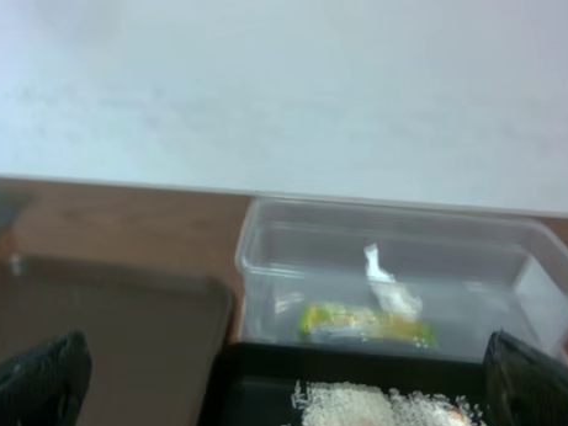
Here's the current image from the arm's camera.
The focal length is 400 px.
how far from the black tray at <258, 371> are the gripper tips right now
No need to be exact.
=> Approx. 29 cm
